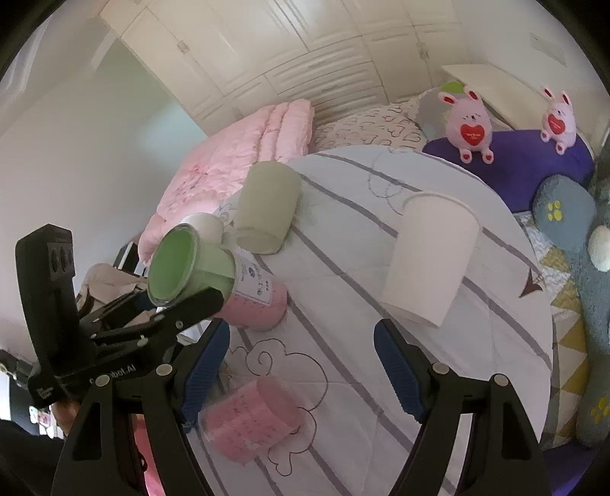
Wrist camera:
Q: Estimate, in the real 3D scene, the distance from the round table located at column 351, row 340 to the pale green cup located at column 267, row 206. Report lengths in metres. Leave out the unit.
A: 0.17
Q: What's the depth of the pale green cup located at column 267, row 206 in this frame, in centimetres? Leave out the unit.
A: 26
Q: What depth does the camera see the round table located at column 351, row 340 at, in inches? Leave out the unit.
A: 8
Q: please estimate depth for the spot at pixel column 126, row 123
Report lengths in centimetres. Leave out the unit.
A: 188
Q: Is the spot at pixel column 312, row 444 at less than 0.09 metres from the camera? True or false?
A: false
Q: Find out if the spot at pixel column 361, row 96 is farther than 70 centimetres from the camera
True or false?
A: true
